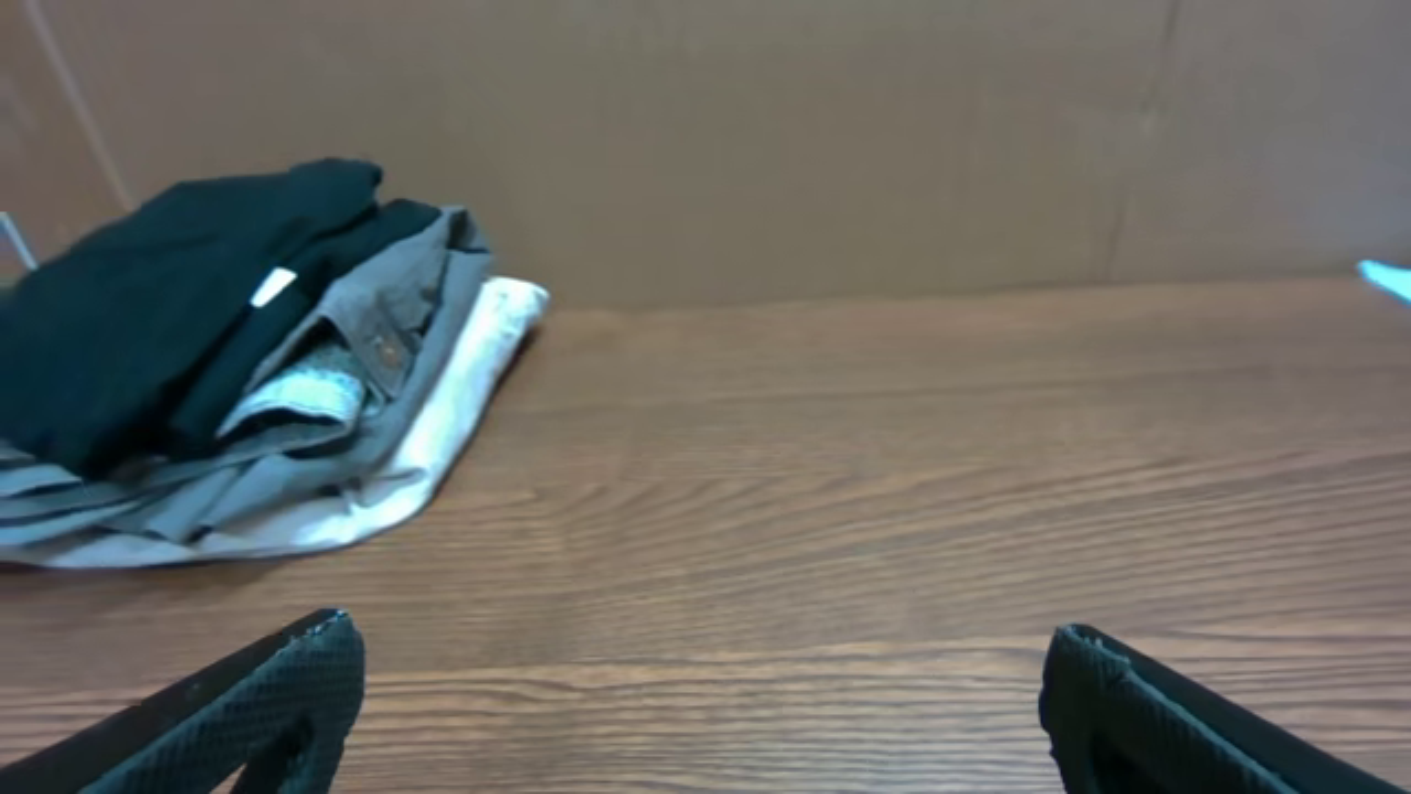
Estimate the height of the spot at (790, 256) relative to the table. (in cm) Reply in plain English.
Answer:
Its height is 3.8cm.
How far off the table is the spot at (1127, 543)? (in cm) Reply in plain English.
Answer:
It's 0.0cm up.
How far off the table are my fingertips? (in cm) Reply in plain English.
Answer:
The drop is 16.8cm.
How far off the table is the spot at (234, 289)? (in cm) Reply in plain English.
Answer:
It's 12.1cm up.
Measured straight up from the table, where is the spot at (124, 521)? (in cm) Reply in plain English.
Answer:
Its height is 4.0cm.
